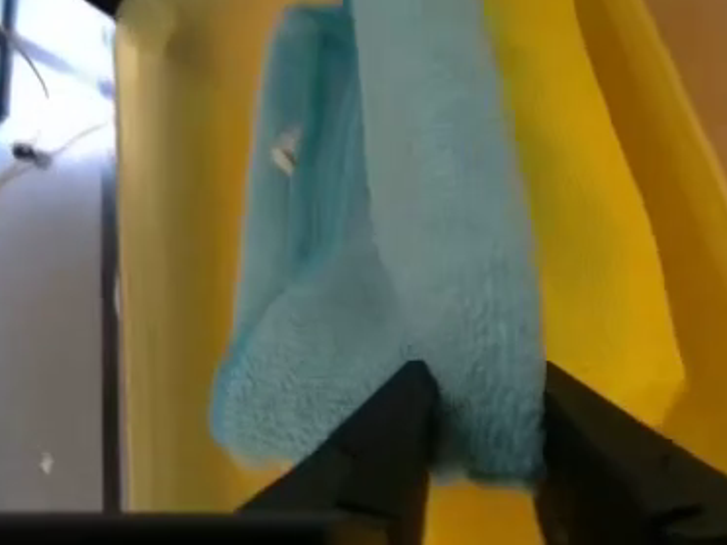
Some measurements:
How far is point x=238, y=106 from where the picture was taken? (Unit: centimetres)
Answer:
26.6
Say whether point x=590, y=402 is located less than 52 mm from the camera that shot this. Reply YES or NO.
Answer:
NO
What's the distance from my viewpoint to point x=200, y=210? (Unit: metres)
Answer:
0.257
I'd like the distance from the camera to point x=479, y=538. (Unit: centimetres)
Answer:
19.3
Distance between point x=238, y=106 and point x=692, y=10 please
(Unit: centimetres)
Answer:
17.4
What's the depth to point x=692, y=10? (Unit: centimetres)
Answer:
20.1
